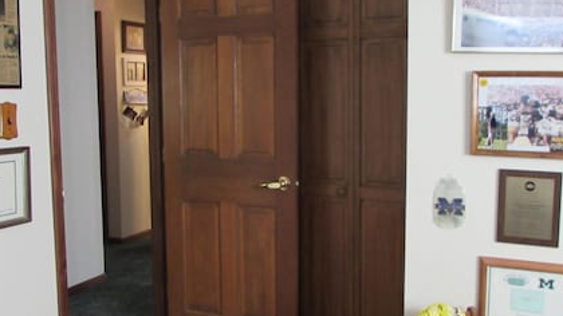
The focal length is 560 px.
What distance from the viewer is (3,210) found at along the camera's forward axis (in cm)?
222

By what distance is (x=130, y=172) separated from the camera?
5291 millimetres

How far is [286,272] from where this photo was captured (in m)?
2.98

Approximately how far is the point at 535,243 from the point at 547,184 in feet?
0.67

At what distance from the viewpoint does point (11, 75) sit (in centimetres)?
223

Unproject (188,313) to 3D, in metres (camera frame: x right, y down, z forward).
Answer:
(-0.53, 0.90, 3.27)

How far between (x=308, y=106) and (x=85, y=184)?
75.8 inches

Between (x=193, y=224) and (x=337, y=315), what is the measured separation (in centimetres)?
95

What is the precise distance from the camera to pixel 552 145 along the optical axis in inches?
70.4

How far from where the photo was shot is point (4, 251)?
2.24 meters

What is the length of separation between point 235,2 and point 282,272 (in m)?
1.46

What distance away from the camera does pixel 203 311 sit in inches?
127

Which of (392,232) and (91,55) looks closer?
(392,232)

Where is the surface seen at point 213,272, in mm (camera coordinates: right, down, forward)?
(-378, 642, 3176)

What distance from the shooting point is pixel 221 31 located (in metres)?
3.02

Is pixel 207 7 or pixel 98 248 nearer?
pixel 207 7

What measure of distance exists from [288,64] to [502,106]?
1286 millimetres

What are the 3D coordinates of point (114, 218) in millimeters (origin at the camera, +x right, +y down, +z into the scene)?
(-1553, 567, 5313)

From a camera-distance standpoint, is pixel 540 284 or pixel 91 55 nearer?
pixel 540 284

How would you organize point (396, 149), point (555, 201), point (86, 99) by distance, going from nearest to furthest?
point (555, 201)
point (396, 149)
point (86, 99)

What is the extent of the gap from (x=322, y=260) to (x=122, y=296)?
167 centimetres

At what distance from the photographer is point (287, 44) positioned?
9.41 feet

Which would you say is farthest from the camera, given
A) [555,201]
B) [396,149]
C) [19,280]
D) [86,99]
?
[86,99]
